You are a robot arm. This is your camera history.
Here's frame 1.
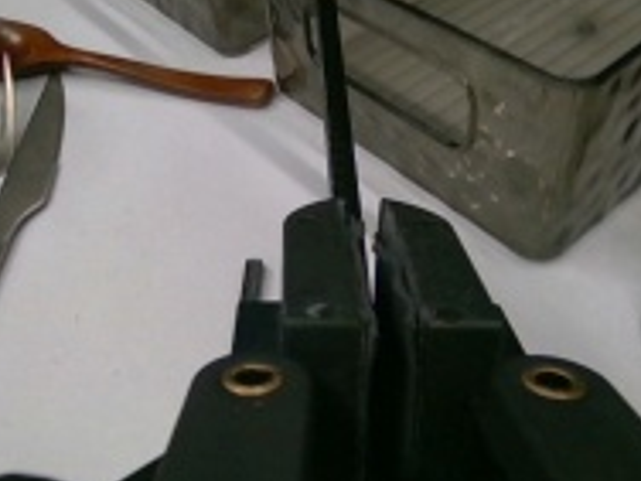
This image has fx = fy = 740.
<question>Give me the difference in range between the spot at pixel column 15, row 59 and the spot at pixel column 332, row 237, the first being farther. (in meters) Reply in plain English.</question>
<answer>0.256 metres behind.</answer>
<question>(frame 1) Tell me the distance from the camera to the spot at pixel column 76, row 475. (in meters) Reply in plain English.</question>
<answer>0.218 metres.</answer>
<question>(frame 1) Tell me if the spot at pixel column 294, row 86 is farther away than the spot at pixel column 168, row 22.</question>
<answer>No</answer>
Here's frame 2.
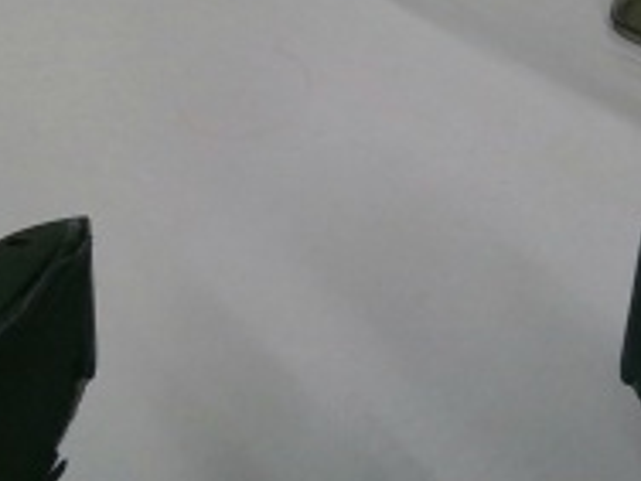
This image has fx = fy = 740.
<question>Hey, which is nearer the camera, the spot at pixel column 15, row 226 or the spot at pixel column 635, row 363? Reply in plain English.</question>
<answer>The spot at pixel column 635, row 363 is closest.</answer>
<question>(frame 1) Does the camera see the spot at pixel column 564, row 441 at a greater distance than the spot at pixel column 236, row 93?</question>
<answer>No</answer>
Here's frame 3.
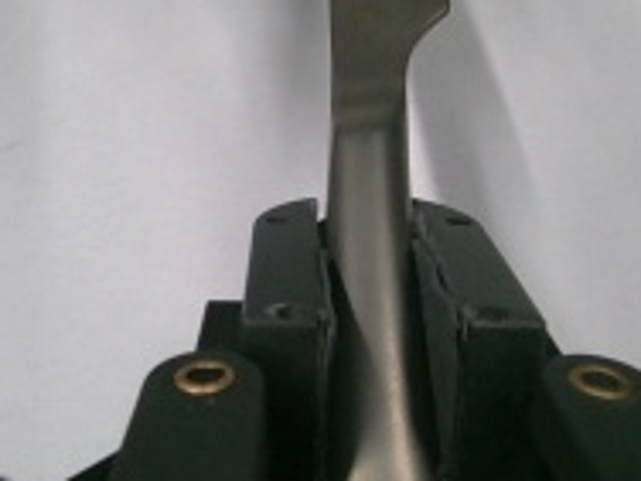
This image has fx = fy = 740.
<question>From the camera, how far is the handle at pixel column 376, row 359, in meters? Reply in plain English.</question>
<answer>0.088 metres or so.</answer>
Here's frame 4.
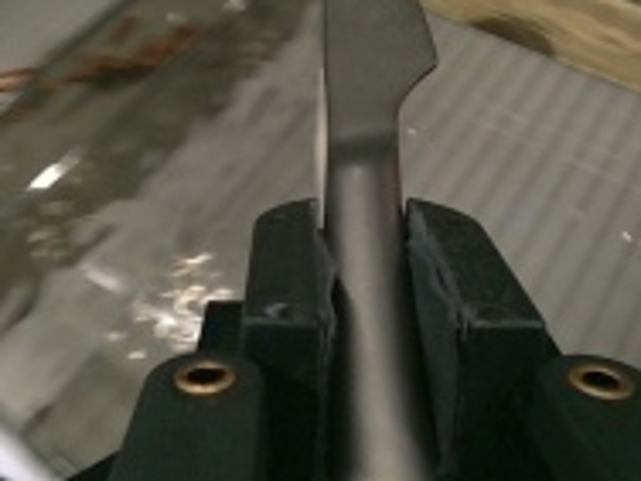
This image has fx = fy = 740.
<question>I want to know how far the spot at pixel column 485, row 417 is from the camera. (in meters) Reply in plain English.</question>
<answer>I'd estimate 0.076 metres.</answer>
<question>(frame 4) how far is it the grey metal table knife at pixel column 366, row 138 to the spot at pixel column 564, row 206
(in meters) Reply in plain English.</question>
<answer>Roughly 0.157 metres in a straight line.</answer>
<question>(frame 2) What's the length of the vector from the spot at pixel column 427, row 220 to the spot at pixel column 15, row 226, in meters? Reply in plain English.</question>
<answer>Close to 0.101 metres.</answer>
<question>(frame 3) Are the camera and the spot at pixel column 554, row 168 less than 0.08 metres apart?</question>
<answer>No</answer>
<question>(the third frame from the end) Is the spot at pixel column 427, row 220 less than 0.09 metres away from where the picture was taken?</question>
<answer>No</answer>
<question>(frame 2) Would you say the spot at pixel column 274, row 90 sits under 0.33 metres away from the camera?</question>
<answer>Yes</answer>
